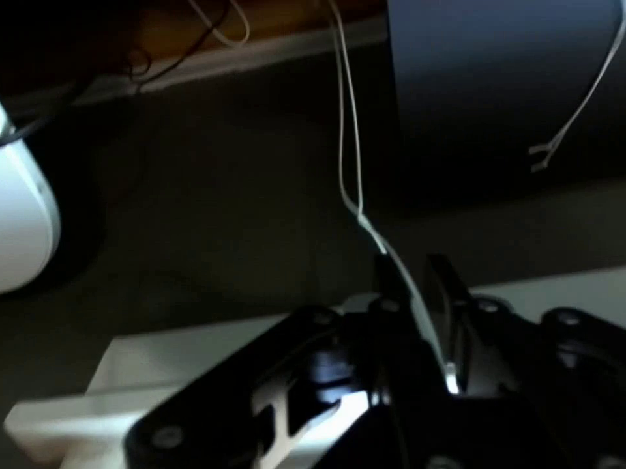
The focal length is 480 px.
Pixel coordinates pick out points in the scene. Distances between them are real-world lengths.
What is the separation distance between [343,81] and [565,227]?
46.0cm

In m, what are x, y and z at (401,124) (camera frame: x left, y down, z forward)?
(-0.068, -0.085, 0.366)

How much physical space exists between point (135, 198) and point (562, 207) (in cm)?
45.1

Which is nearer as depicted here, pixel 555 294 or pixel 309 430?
pixel 309 430

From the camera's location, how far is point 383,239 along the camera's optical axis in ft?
1.31

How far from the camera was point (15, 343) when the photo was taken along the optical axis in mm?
406

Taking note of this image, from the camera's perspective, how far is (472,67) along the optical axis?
34.1cm

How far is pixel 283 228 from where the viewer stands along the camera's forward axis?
458 millimetres

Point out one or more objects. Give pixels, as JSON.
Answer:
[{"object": "cord", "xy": [356, 150]}]

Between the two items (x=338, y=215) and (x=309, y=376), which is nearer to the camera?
(x=309, y=376)

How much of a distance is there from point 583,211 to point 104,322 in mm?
404

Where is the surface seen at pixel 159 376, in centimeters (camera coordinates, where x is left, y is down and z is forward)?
(9.6, 8.9, 30.0)

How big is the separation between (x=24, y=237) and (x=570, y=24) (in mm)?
410

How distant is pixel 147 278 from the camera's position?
44.2 cm

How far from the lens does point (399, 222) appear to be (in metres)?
0.42

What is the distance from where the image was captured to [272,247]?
439mm

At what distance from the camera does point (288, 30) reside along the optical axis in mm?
943

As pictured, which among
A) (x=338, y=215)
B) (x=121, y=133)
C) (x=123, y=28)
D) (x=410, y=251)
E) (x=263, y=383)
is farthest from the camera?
(x=123, y=28)
